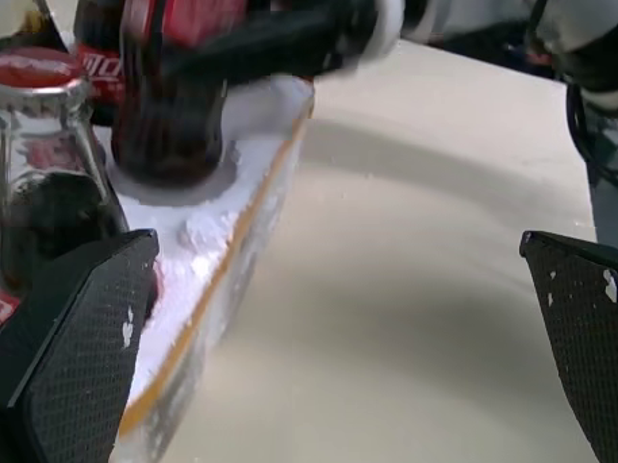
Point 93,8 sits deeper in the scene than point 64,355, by 23 centimeters.
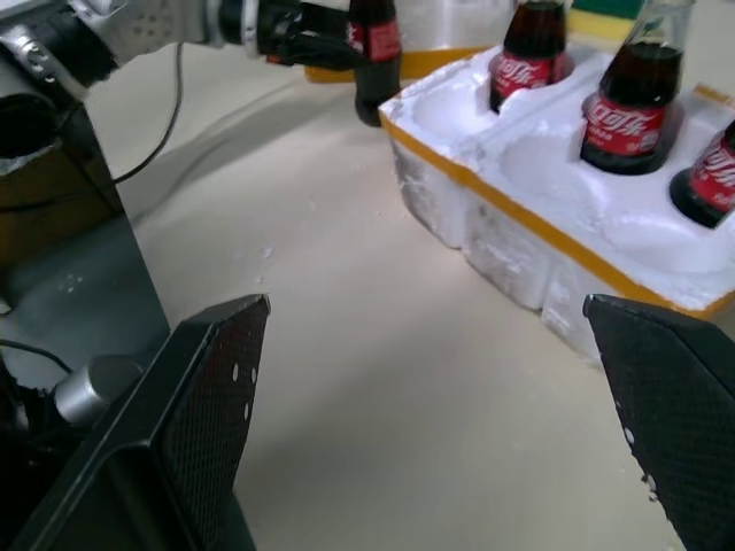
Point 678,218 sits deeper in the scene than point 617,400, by 18 centimeters.
